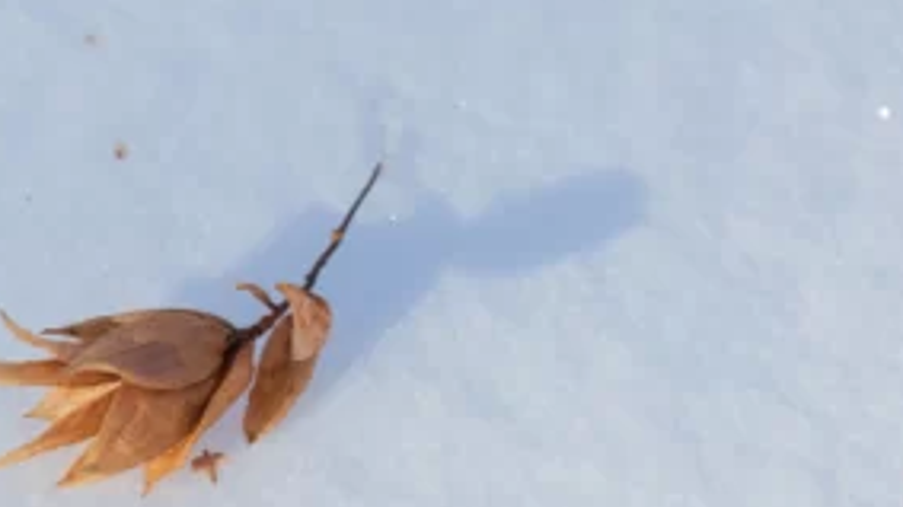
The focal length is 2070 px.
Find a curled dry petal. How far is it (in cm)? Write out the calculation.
Position in the image: (157, 349)
Edge pixels: (71, 358), (231, 339)
Size in pixels = sqrt((231 - 71)**2 + (358 - 339)**2) = 161 px
Real size ~ 1.8 cm
Distance = focal length * real size / size in pixels = 2070 * 1.8 / 161 = 23.1 cm
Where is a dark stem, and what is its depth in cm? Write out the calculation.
Position in the image: (311, 275)
Edge pixels: (234, 349), (381, 161)
Size in pixels = sqrt((381 - 234)**2 + (349 - 161)**2) = 239 px
Real size ~ 2.8 cm
Distance = focal length * real size / size in pixels = 2070 * 2.8 / 239 = 24.3 cm
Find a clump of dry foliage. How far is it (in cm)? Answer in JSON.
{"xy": [167, 377], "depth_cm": 22.8}
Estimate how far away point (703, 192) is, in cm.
25.1
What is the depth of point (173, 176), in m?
0.250
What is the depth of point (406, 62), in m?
0.254
